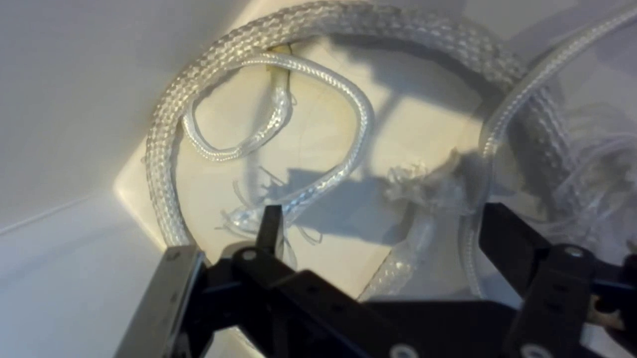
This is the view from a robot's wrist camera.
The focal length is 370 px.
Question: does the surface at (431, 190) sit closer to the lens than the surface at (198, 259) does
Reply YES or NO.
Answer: NO

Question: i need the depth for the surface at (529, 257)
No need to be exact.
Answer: 121 mm

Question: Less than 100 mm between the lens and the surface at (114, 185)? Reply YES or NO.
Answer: NO

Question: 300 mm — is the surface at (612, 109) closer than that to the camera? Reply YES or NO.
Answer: YES

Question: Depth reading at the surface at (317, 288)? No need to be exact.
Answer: 91 mm

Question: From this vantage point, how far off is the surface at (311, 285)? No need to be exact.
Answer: 92 mm

